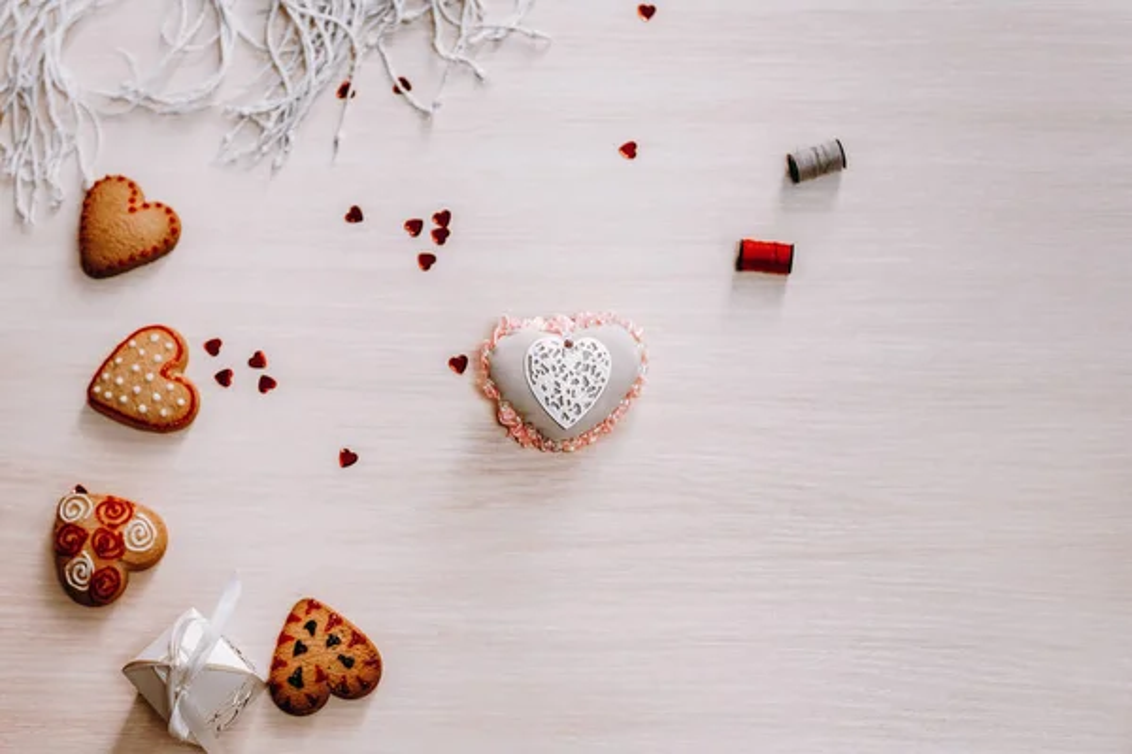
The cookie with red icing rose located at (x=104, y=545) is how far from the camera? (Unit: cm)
About 96.8 cm from the camera.

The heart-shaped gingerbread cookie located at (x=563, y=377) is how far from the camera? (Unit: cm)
About 96.8 cm from the camera.

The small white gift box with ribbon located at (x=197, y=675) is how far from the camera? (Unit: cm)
About 95.4 cm from the camera.

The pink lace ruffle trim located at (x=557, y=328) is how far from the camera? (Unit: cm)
About 98.7 cm from the camera.

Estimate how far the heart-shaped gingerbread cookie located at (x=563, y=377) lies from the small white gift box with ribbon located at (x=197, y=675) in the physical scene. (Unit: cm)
Best guess: 26.4 cm.

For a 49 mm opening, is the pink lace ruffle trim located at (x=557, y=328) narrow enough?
No

